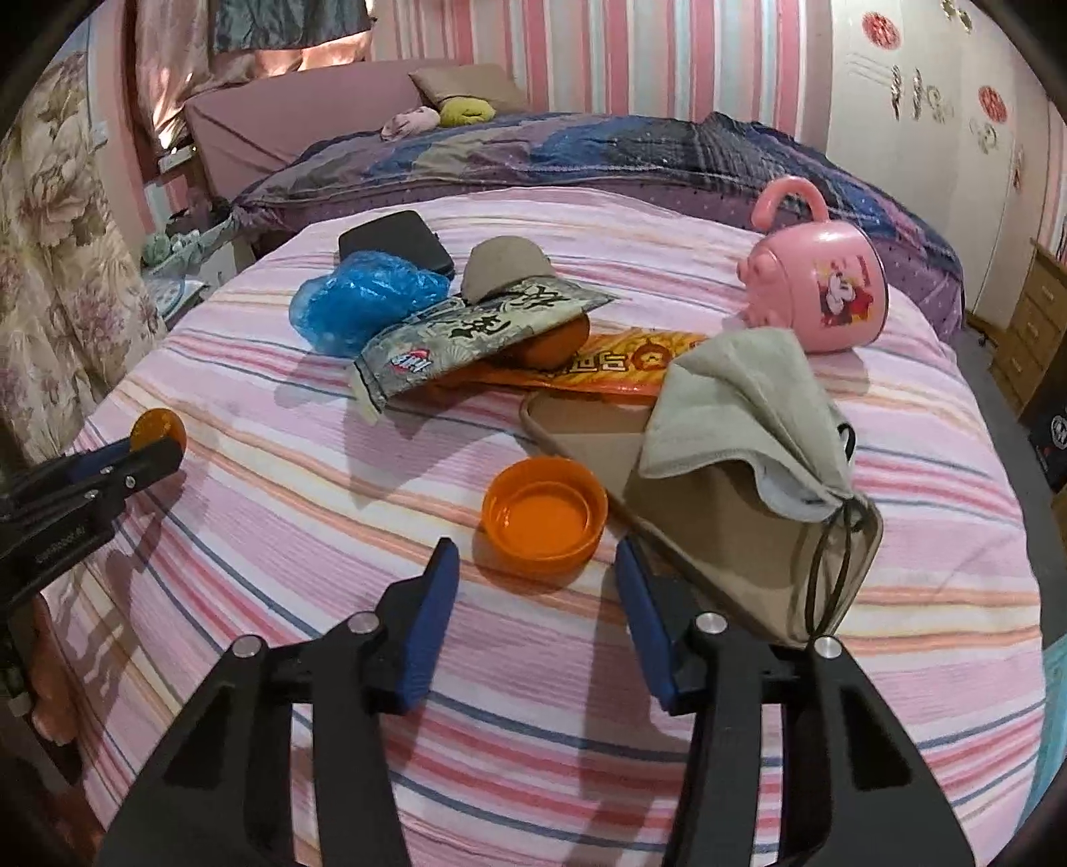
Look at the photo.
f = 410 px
(1) Moving the crumpled blue plastic bag at (x=363, y=300) horizontally to reach the orange plastic cap at (x=543, y=516): right or left?
Solution: right
(2) Given that the black flat case at (x=395, y=241) won't move, must the brown bag at (x=733, y=533) go left or right to reach it?
Solution: left
(3) Which way, left or right, should the orange wrapper be dragged across the image to reach the pink pig-shaped cup?
Solution: right
(4) To get the pink pig-shaped cup to the orange plastic cap at (x=543, y=516), which way does it have to go in the frame: down or up?
Solution: down
(5) Is the black flat case at (x=395, y=241) supposed to come closer to the camera or go farther from the camera to get to the grey towel at (x=739, y=400)?
Solution: closer
(6) Is the orange plastic cap at (x=543, y=516) narrow enough for a parallel gripper with a 2 cm stroke?
Solution: no
(7) In the picture, is the grey snack packet further left or further right than the brown bag at (x=733, y=533)?
Solution: left
